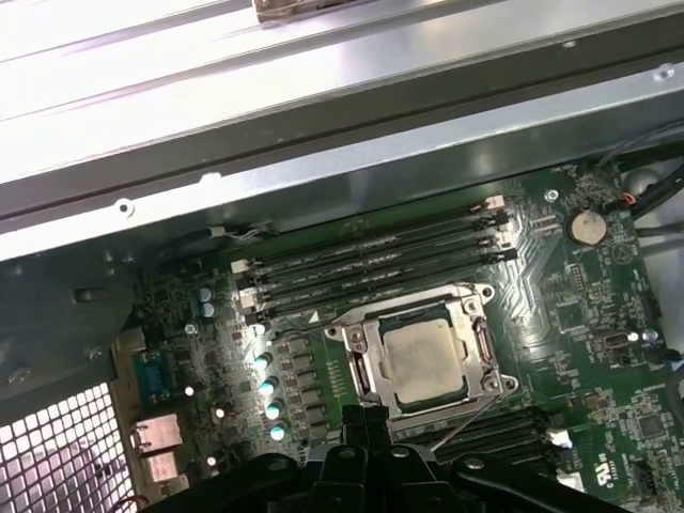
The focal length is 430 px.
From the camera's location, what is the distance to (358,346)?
0.812 ft

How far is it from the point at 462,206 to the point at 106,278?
191 millimetres

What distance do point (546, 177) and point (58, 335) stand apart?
26.0 centimetres

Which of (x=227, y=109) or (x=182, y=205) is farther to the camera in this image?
(x=227, y=109)

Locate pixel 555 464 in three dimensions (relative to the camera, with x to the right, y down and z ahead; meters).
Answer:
(0.123, 0.116, 0.239)

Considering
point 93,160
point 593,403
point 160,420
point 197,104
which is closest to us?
point 93,160

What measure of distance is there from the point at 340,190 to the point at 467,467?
0.400ft

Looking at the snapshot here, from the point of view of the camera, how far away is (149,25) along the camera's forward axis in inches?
11.15

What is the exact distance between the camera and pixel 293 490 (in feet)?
0.354

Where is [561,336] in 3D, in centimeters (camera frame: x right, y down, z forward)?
(13.2, 4.4, 24.9)

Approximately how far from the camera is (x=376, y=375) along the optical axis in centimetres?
24.3

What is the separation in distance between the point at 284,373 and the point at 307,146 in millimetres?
176

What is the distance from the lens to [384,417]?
0.468 ft

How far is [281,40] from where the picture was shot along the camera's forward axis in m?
0.282

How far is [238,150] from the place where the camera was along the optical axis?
0.104 metres

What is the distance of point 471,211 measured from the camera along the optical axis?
24.8 cm

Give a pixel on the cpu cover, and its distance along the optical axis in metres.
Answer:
(363,368), 0.246 metres

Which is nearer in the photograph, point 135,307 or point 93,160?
point 93,160

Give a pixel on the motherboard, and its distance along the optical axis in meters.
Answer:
[599, 322], 0.249 meters
